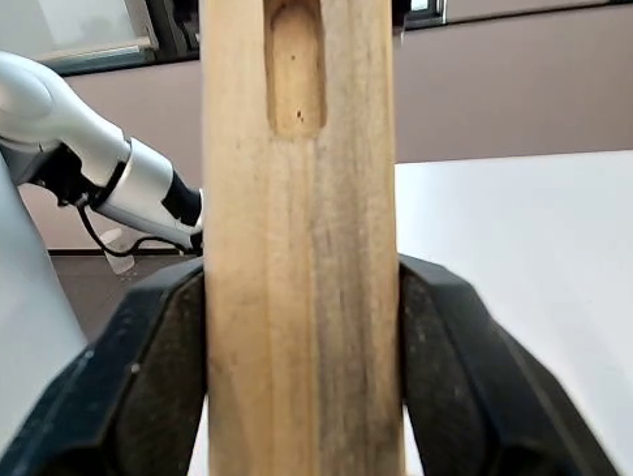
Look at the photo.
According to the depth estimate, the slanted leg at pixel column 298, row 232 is 8.2 centimetres from the camera.
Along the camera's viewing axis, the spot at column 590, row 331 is 39.1 centimetres out.
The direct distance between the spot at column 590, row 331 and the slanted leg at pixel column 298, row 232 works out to 42.4 centimetres.
